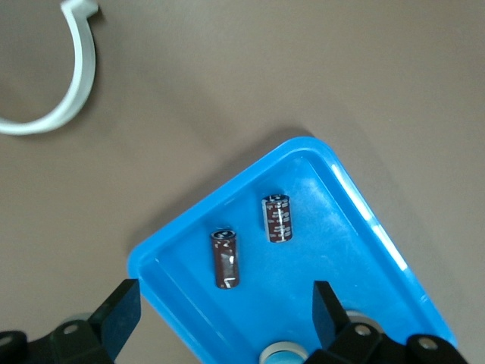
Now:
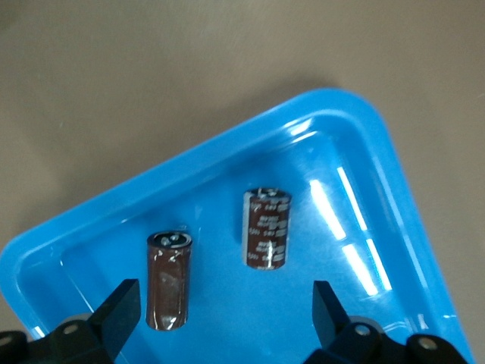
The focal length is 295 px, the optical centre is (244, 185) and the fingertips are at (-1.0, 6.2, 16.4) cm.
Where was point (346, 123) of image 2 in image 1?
[312, 153]
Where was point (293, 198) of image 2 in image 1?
[290, 198]
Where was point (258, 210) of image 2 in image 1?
[271, 208]
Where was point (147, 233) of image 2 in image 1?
[207, 234]
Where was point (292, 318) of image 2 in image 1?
[303, 272]
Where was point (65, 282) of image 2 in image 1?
[161, 272]
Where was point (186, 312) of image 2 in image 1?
[239, 275]
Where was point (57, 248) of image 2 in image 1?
[155, 252]
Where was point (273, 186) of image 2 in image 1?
[278, 193]
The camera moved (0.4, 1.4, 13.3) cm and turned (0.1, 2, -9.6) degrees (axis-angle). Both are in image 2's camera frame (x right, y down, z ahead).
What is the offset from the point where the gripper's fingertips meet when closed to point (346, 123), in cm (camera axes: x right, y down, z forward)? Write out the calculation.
Match in image 1: (312, 153)
Lens distortion: small
Without the rotation = (312, 153) rotated by (-0.1, -2, 9.6) degrees = (306, 165)
Disparity in y = 165 − 123 = 42 px
Pixels from centre = 165 − 185 = -20 px
Depth = (focal length × move down − pixels from centre × move ahead) ÷ disparity = (295 × 1.4 − (-20) × 13.3) ÷ 42 = (413 − (-266)) ÷ 42 = 679 ÷ 42 = 16.2 cm
Right of the camera = (x − centre x) × depth ÷ focal length = (346 − 244) × 16.2 ÷ 295 = 5.6 cm
Down from the camera = (y − centre y) × depth ÷ focal length = (123 − 185) × 16.2 ÷ 295 = -3.4 cm
From the fingertips = (right, down, depth) − fingertips = (5.6, -3.4, 16.2) − (-1.0, 6.2, 16.4) = (6.6, -9.6, -0.2) cm
If I closed now, would that point be between the fingertips? no
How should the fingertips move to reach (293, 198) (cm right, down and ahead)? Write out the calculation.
Match in image 1: (290, 198)
Lens distortion: small, but the shift is too small to rely on once the turn is undone
Estimated depth ≈ 19.9 cm
Right of the camera = (x − centre x) × depth ÷ focal length = (293 − 244) × 19.9 ÷ 295 = 3.3 cm
Down from the camera = (y − centre y) × depth ÷ focal length = (198 − 185) × 19.9 ÷ 295 = 0.9 cm
From the fingertips = (right, down, depth) − fingertips = (3.3, 0.9, 19.9) − (-1.0, 6.2, 16.4) = (4.3, -5.3, 3.5) cm
If I closed now, would that point be between the fingertips? no
